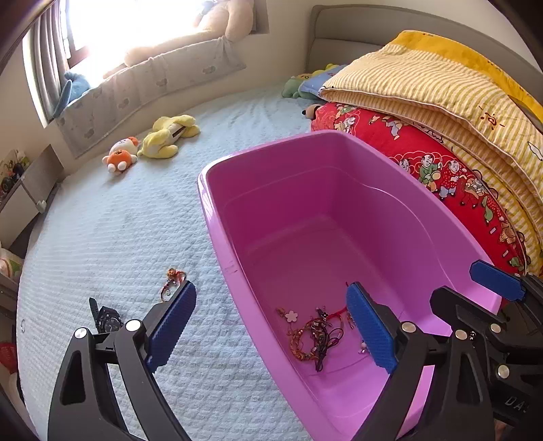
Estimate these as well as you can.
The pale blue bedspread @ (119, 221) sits 19 inches from the camera.
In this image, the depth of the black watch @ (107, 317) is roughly 11 inches.
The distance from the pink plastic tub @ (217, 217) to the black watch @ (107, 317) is 13 inches.
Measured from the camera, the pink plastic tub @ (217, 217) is 8 inches away.
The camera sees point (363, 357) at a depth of 10 inches.
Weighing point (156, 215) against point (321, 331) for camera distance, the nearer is point (321, 331).
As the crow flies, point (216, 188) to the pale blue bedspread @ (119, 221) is 17 inches.
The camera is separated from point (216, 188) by 11 inches.
